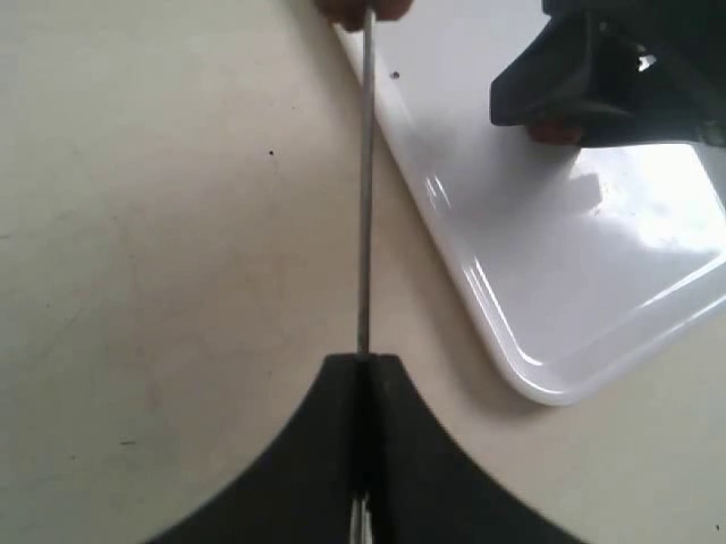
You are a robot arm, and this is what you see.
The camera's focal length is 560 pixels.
[INFO] more distant of pixel (x=244, y=466) / the tray near (x=591, y=282): the tray near (x=591, y=282)
[INFO] pixel (x=641, y=232) camera range: 28.6 cm
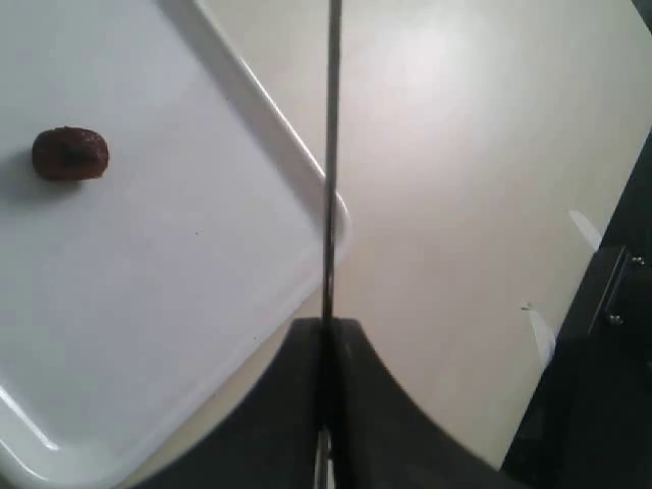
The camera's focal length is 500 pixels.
[INFO] more distant of pixel (x=237, y=446) / the black structure near (x=611, y=356): the black structure near (x=611, y=356)
[INFO] pixel (x=124, y=286) camera range: 22.0 cm
